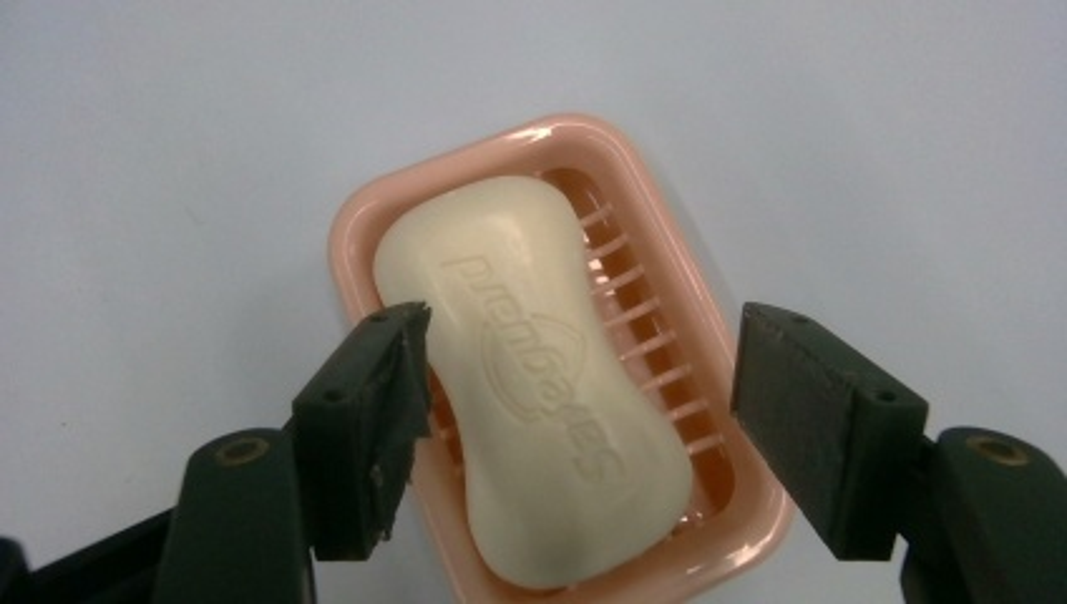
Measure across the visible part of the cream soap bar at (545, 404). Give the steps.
Actual size ≈ 9.4 cm
Edge pixels: (459, 190), (611, 568)
Apparent size = sqrt((611 - 459)^2 + (568 - 190)^2) = 407 px
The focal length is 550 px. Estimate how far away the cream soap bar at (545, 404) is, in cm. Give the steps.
Distance from the camera = focal length * actual size / apparent size = 550 * 9.4 / 407 = 12.7 cm
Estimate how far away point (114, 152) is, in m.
0.170
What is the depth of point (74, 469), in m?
0.151
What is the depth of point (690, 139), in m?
0.183
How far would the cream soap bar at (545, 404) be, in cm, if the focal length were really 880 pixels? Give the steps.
Distance from the camera = focal length * actual size / apparent size = 880 * 9.4 / 407 = 20.3 cm
